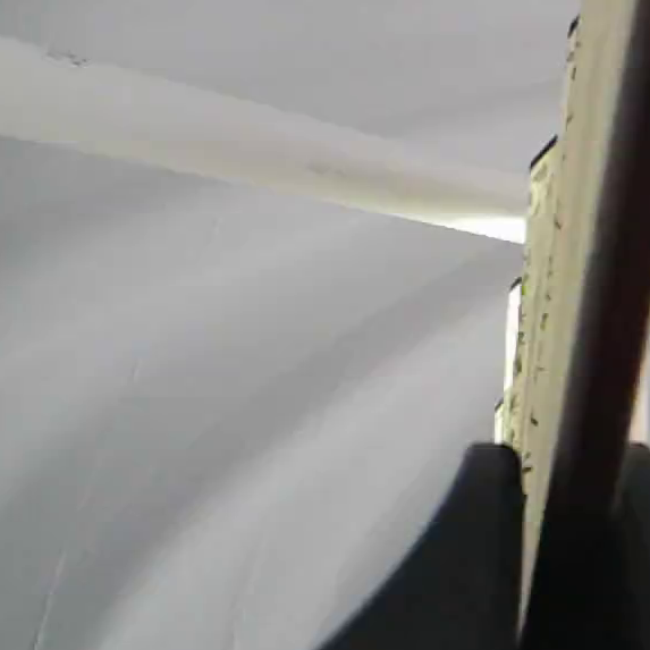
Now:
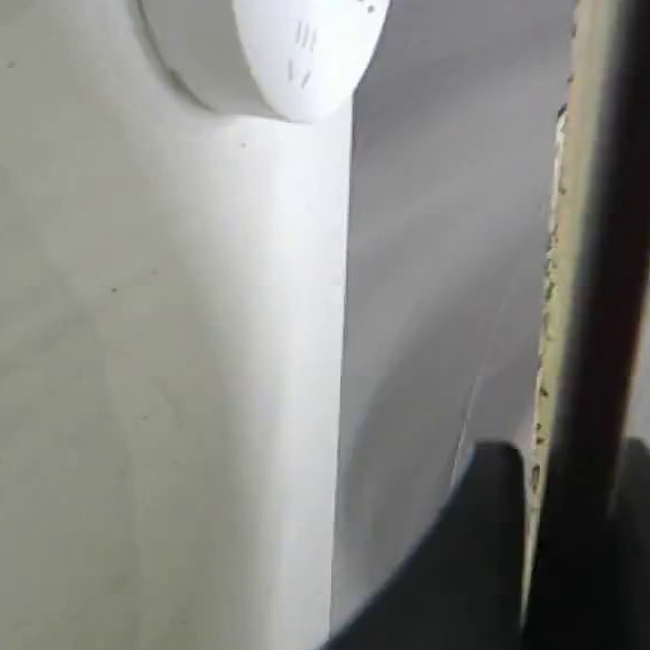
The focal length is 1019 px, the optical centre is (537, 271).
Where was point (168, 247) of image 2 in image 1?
out of view
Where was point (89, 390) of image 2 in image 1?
out of view
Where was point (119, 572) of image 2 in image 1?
out of view
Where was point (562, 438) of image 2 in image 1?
on the gripper
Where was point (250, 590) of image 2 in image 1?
out of view
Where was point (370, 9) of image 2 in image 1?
out of view
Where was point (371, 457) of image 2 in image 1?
out of view
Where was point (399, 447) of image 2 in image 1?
out of view
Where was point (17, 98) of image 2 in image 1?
out of view
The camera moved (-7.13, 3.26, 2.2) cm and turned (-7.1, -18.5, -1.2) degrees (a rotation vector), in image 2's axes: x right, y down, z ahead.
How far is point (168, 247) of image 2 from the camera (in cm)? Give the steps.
Match in image 1: out of view, so can't triangulate
Depth ≈ 35.2 cm
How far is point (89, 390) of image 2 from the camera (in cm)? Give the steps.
Match in image 1: out of view, so can't triangulate
Depth ≈ 32.2 cm
